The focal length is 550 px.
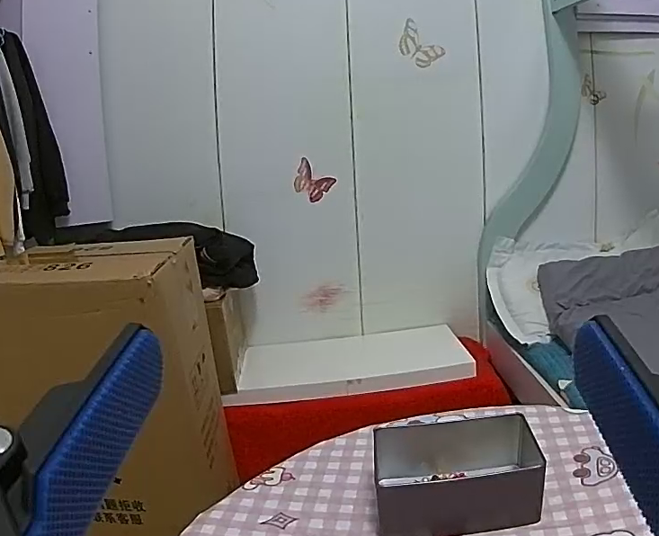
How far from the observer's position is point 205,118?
154.4cm

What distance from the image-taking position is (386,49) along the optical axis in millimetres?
1516

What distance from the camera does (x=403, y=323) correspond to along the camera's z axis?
68.18 inches

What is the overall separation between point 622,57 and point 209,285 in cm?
144.7

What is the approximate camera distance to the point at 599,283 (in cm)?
138.3

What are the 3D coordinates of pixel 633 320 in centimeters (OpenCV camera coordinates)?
(73.4, 15.4, 122.0)

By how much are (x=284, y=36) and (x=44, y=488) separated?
62.29 inches

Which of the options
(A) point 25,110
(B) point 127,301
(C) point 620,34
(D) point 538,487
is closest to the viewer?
(D) point 538,487

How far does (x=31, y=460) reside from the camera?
7.9 centimetres

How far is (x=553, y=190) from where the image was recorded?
1633 mm

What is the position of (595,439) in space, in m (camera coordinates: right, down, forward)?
(0.279, 0.196, 0.534)

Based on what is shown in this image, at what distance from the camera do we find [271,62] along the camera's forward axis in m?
1.513

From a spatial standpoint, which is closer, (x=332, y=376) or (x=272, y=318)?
(x=332, y=376)

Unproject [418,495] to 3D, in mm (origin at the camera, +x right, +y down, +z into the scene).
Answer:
(69, 190, 428)

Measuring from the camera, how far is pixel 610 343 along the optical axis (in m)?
0.098

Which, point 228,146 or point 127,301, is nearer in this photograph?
point 127,301

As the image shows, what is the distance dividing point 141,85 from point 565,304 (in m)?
1.335

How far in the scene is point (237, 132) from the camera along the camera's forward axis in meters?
1.559

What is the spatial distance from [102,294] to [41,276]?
0.511 ft

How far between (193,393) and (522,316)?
2.983 ft

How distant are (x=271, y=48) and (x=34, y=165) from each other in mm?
750

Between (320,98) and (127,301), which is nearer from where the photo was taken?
(127,301)

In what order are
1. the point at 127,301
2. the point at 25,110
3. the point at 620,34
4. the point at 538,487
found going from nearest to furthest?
the point at 538,487, the point at 127,301, the point at 25,110, the point at 620,34
